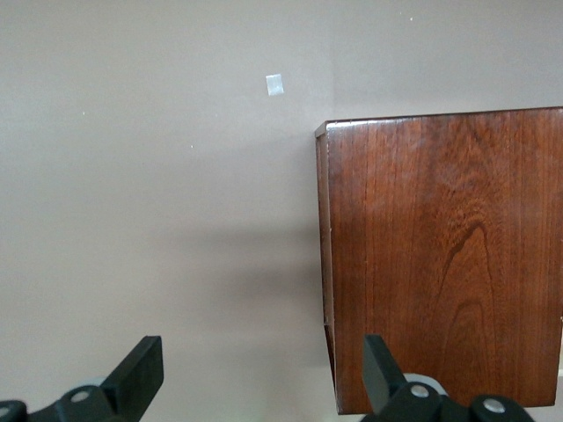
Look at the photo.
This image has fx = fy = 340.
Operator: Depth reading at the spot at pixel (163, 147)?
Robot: 55.5 cm
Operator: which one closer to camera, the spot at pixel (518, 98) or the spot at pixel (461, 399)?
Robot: The spot at pixel (461, 399)
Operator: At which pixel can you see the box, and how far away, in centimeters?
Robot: (439, 265), 36.7 cm
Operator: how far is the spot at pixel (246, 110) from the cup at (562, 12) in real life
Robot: Not visible
